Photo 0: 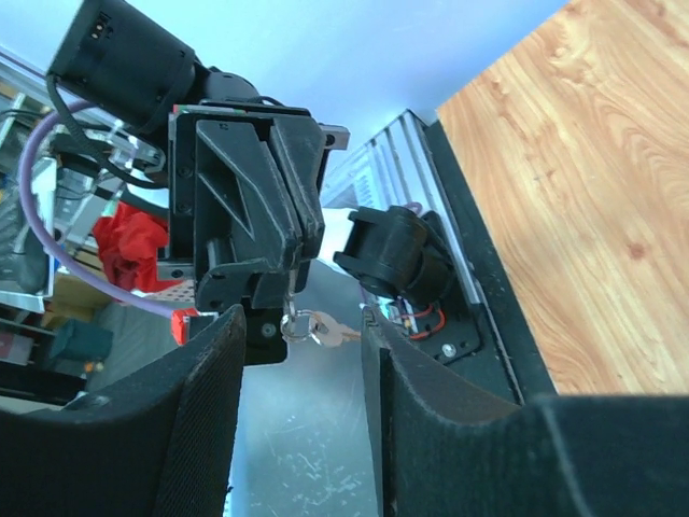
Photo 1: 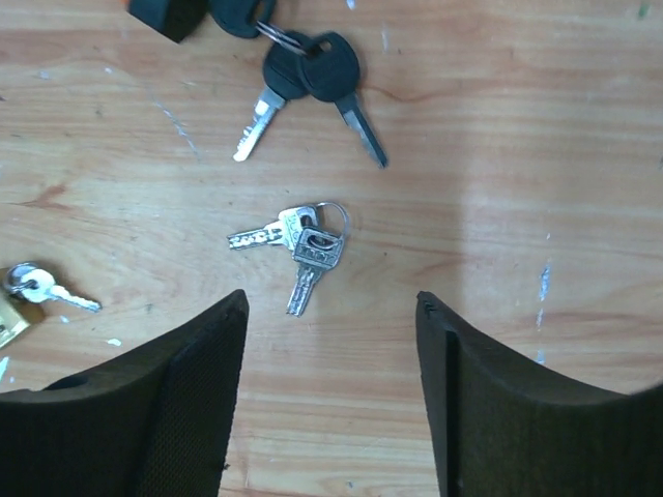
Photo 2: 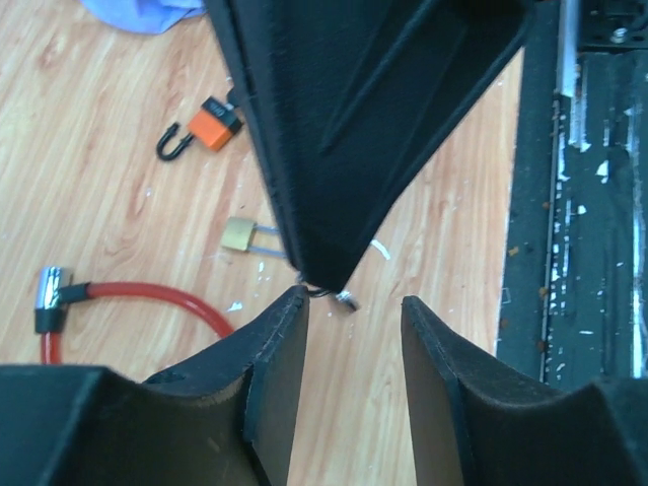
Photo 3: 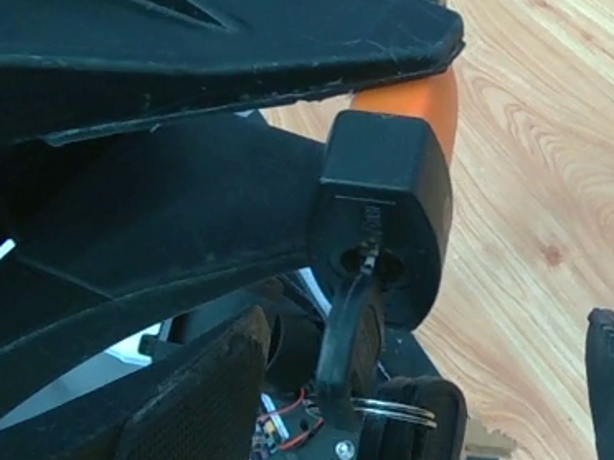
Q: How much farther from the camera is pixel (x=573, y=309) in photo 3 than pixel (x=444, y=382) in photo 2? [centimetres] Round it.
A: 38 cm
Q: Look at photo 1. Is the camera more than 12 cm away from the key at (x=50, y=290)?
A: yes
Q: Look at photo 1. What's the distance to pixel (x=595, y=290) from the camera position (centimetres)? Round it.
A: around 17 cm
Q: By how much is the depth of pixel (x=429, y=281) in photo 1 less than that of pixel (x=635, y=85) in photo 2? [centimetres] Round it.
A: 20 cm
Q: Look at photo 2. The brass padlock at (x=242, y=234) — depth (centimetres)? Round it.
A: around 41 cm
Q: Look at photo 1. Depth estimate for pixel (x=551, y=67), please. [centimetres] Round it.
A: around 16 cm
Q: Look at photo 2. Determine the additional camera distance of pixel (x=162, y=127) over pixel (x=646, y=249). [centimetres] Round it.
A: around 15 cm
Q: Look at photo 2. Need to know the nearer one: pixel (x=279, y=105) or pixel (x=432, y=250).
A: pixel (x=279, y=105)
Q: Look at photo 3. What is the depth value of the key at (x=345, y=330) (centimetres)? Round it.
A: around 12 cm
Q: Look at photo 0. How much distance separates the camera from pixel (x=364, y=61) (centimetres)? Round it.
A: around 66 cm
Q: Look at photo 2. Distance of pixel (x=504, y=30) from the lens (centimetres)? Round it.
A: around 9 cm
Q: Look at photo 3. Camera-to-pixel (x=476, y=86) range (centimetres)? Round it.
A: around 57 cm
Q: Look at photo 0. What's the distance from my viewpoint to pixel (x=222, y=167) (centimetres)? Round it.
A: around 18 cm
